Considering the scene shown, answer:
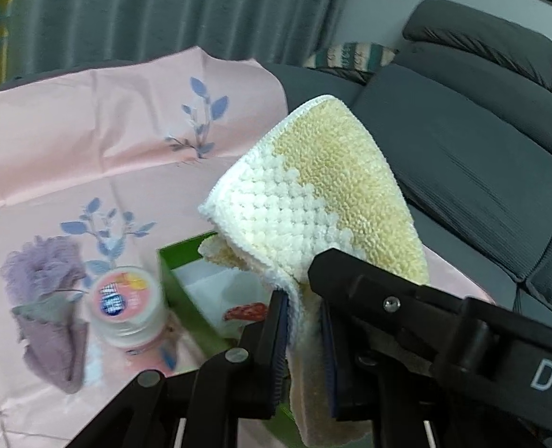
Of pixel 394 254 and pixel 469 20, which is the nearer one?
pixel 394 254

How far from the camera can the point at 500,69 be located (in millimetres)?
583

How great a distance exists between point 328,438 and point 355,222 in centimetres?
8.6

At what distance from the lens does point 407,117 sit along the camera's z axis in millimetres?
686

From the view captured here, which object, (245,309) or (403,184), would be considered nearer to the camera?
(245,309)

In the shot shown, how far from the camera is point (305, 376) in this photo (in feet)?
0.316

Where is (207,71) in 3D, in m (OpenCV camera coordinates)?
(-0.159, -0.337, 0.568)

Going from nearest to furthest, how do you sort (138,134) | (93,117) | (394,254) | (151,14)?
(394,254) < (93,117) < (138,134) < (151,14)

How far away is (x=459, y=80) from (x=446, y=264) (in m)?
0.579

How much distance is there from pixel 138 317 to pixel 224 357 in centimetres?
13.1

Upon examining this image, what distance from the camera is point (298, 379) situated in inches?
3.84

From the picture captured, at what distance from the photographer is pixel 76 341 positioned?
227 mm

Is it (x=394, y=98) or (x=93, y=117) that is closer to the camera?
(x=93, y=117)

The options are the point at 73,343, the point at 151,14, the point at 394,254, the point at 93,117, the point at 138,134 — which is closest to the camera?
the point at 394,254

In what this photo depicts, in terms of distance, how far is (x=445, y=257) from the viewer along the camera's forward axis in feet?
1.726

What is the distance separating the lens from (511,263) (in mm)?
518

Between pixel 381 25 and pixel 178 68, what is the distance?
987 millimetres

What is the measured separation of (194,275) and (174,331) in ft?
0.239

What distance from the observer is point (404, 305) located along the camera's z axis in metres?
0.068

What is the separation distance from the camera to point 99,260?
0.332 metres

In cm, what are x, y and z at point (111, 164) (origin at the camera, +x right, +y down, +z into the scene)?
(-33.9, -12.0, 51.5)

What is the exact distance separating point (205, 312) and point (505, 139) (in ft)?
2.549

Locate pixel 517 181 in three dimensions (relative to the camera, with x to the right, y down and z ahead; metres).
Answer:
(0.574, -0.106, 0.514)
